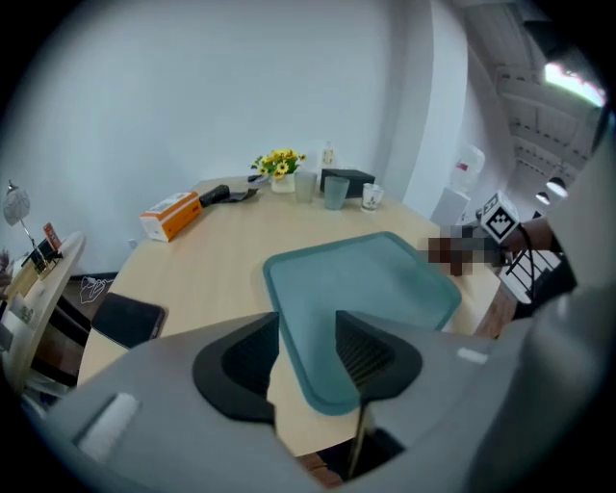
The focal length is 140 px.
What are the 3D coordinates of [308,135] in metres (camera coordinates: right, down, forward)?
(0.002, -0.659, 0.758)

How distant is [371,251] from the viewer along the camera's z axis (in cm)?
31.3

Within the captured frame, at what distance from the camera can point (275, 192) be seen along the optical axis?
55.8cm

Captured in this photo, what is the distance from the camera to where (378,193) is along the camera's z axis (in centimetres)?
43.4

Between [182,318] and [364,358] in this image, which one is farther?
[182,318]

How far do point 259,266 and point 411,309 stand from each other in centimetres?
27.4

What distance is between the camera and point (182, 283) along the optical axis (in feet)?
0.658

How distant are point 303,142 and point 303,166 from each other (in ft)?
0.474

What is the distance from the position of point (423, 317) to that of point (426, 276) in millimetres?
111

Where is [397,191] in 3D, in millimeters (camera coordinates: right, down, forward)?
(692, -411, 982)

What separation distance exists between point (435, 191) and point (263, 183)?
4.532 feet

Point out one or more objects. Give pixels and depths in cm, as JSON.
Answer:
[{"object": "tray", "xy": [376, 280], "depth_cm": 24.7}]

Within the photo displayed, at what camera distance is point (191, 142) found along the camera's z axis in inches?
22.76

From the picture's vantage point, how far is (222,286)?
211mm

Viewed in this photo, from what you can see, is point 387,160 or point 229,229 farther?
point 387,160

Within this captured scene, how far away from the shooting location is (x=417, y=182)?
0.888 meters

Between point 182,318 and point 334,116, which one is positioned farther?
point 334,116

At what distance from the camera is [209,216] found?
1.257ft
